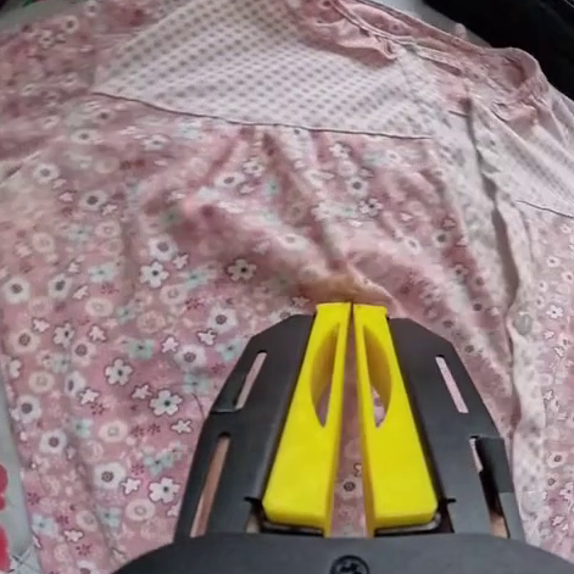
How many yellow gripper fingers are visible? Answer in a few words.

Two yellow fingers.

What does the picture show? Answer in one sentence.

A black gripper with yellow fingers is over a pink floral garment with a checked panel near its collar, laid out on a surface.

The pink floral jacket at column 230, row 198 or pixel column 393, row 27, which one's closer? Answer in a sentence.

Of pixel column 393, row 27 and the pink floral jacket at column 230, row 198, the lower depth value goes to the pink floral jacket at column 230, row 198.

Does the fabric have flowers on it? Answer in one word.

Yes

